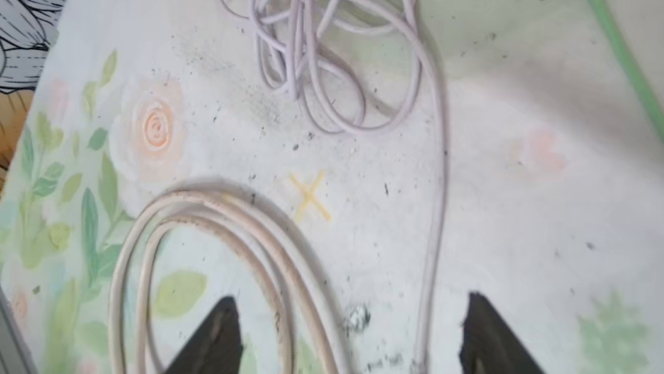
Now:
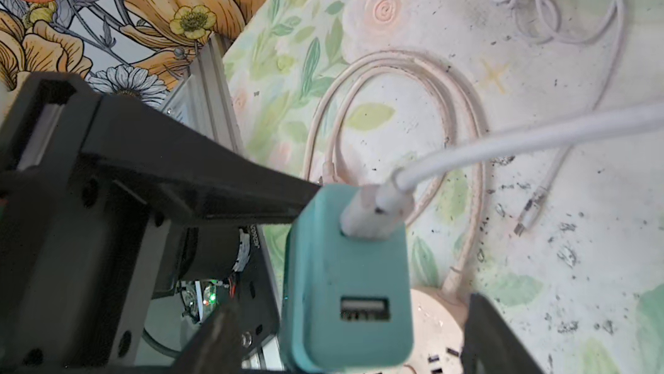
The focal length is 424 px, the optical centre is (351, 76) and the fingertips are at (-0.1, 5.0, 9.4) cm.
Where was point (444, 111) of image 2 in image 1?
[260, 270]
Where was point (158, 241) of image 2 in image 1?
out of view
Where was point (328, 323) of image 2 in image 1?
out of view
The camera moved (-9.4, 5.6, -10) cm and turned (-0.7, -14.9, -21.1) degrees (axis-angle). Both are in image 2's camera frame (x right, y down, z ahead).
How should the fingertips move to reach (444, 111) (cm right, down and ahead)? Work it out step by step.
Same point in image 1: (260, 270)
Lens distortion: small
With the camera's turn undone = (260, 270) rotated by (0.7, 14.9, 21.1) degrees = (310, 232)
Disparity in x = 310 - 444 = -134 px
Pixels from centre = 310 - 351 = -41 px
Depth = (focal length * move right - pixels from centre * move ahead) / disparity = (424 * (-9.4) - (-41) * (-10)) / (-134) = (-3985.6 - 410) / (-134) = -4395.6 / (-134) = 32.8 cm
Right of the camera: about 7.2 cm
Down from the camera: about 2.5 cm
From the fingertips = (right, down, depth) - fingertips = (7.2, 2.5, 32.8) - (-0.1, 5.0, 9.4) = (7.3, -2.5, 23.4) cm
Would the fingertips close on that exact spot? no
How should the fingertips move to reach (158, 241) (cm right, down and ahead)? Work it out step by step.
Same point in image 1: out of view, so can't triangulate
Estimated depth: about 15.8 cm
Right of the camera: about -7.2 cm
Down from the camera: about 5.7 cm
From the fingertips = (right, down, depth) - fingertips = (-7.2, 5.7, 15.8) - (-0.1, 5.0, 9.4) = (-7.1, 0.7, 6.4) cm
Would the fingertips close on that exact spot? no
